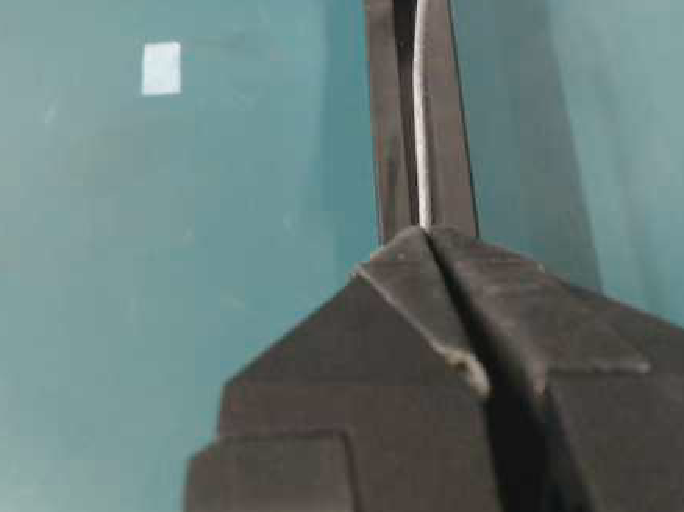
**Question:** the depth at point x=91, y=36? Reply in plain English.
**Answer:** Around 288 mm.

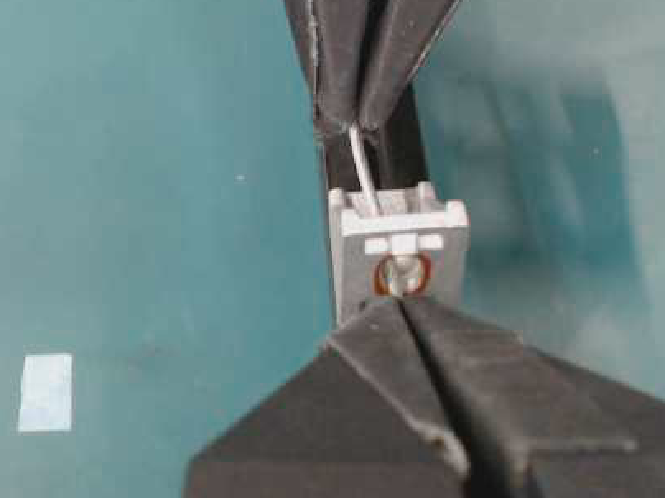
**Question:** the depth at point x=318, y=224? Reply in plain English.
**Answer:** Around 241 mm.

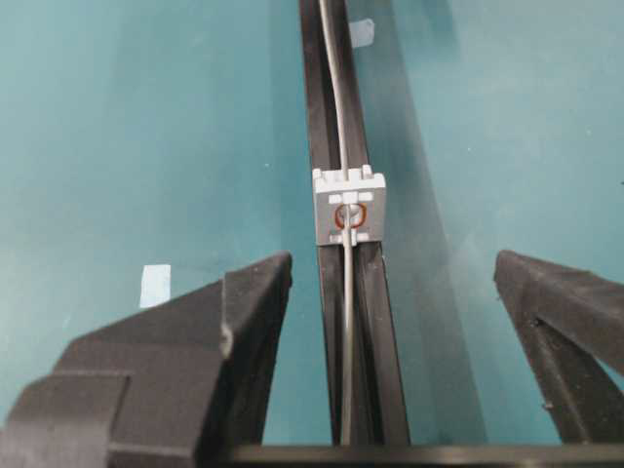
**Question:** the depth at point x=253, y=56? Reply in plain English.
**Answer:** Around 297 mm.

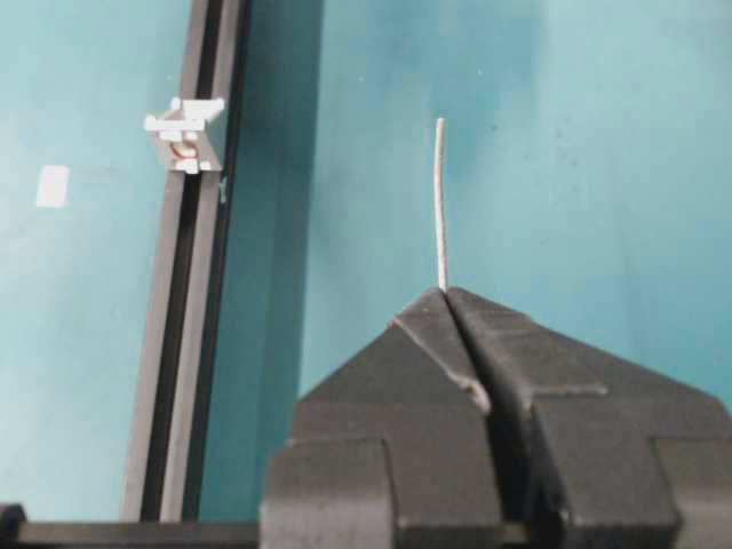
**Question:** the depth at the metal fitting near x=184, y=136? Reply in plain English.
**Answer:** Around 240 mm.

